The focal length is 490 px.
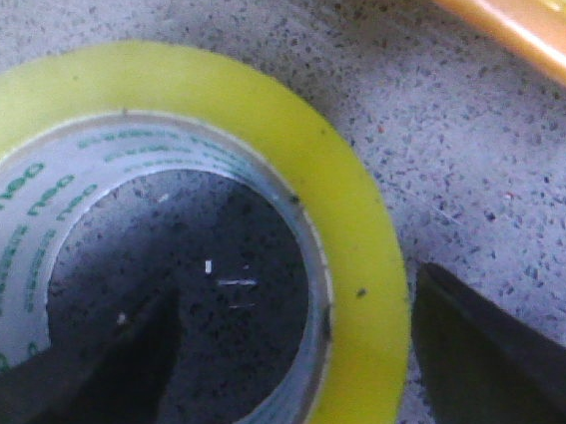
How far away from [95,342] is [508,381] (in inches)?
2.48

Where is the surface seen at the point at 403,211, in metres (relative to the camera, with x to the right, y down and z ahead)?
(0.035, 0.000, 0.141)

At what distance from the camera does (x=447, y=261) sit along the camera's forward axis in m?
0.139

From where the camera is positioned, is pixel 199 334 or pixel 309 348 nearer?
pixel 309 348

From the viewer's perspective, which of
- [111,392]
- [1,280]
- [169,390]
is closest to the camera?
[111,392]

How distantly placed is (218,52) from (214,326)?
0.079m

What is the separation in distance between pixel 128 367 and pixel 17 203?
44 mm

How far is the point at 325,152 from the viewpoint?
0.084 metres

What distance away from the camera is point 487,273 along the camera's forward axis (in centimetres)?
13.9

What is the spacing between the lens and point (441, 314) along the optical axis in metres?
0.099

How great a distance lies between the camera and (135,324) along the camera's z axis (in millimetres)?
89

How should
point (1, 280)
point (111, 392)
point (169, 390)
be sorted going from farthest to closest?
point (169, 390) > point (1, 280) > point (111, 392)

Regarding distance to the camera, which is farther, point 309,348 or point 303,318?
point 303,318

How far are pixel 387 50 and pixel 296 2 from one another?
0.031 metres

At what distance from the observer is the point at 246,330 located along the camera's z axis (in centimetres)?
13.7

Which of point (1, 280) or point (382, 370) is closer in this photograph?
point (382, 370)

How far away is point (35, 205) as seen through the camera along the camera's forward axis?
111mm

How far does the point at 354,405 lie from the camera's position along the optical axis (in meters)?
0.081

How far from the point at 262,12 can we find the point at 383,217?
91 mm

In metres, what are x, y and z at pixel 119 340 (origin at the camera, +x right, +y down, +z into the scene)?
(-0.027, 0.021, 0.083)

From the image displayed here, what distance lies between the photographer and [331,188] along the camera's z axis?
0.275 feet

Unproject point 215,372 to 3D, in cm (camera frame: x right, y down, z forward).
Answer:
(-1.8, 4.3, 13.6)
